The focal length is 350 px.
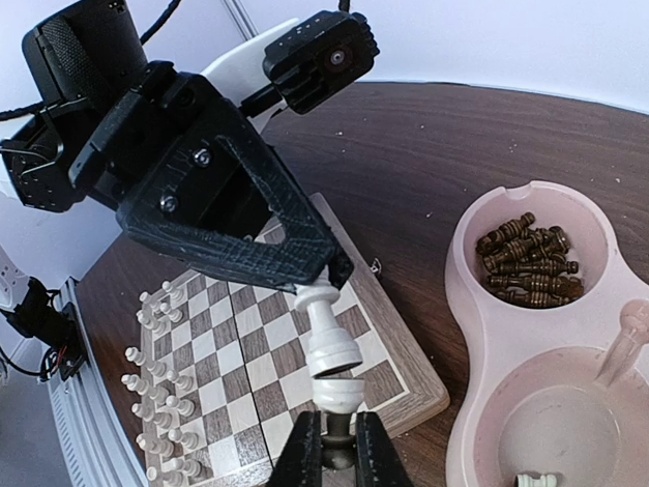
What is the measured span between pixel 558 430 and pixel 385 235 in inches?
10.08

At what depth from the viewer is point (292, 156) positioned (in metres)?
0.566

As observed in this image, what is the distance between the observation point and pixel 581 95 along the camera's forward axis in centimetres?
39.1

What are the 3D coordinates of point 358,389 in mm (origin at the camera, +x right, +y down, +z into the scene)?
(9, 41, 93)

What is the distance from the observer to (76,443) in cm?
34.5

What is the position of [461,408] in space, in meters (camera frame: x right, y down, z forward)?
(0.094, 0.115, 0.213)

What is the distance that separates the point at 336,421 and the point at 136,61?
196 mm

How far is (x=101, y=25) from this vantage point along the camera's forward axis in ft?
0.428

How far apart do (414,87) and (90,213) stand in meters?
0.726

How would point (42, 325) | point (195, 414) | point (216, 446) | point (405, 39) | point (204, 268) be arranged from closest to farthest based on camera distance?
point (204, 268) → point (216, 446) → point (195, 414) → point (42, 325) → point (405, 39)

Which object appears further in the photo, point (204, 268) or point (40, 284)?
point (40, 284)

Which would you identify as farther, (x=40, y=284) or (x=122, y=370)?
(x=40, y=284)

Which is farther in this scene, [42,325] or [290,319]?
[42,325]

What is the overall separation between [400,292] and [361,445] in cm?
25.5

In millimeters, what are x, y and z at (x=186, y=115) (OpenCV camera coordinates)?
(-54, -49, 123)

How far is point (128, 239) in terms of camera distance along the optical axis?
0.636 meters

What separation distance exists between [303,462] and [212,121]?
11.7 centimetres

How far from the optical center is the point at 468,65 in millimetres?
504

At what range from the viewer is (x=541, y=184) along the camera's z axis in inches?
10.55

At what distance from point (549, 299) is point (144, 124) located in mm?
288

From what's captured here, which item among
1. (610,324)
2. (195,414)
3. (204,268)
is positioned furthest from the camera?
(195,414)

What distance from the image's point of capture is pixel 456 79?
53.8 centimetres

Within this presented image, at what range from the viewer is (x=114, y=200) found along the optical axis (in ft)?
0.420
